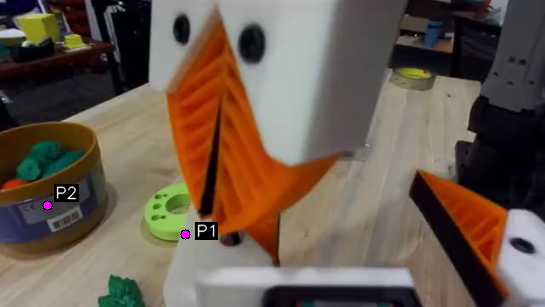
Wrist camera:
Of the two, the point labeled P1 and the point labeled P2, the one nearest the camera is the point labeled P1.
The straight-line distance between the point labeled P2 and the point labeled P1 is 246mm.
